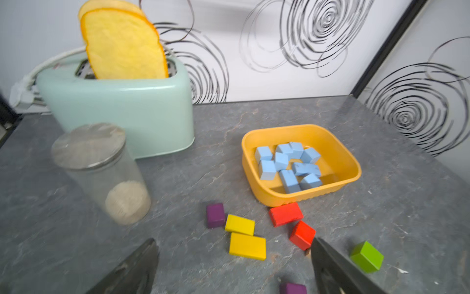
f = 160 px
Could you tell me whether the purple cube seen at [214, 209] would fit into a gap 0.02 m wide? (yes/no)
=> no
